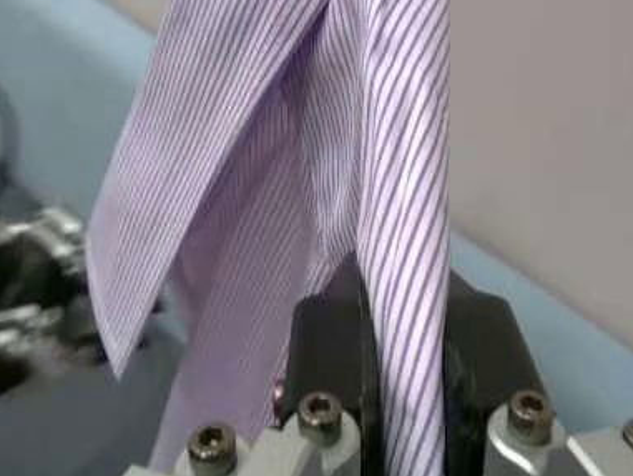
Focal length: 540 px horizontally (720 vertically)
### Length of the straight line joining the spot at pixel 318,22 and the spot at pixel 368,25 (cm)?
2.6 cm

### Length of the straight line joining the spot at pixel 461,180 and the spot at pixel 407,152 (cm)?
64.0 cm

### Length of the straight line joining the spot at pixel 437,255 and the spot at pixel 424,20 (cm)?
4.7 cm

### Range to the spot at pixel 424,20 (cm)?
It's about 13.7 cm away.

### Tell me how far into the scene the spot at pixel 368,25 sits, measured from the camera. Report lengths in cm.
About 13.9 cm.

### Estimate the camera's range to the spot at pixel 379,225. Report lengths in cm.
The camera is 12.2 cm from the spot at pixel 379,225.

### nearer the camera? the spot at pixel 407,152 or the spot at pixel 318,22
The spot at pixel 407,152 is in front.

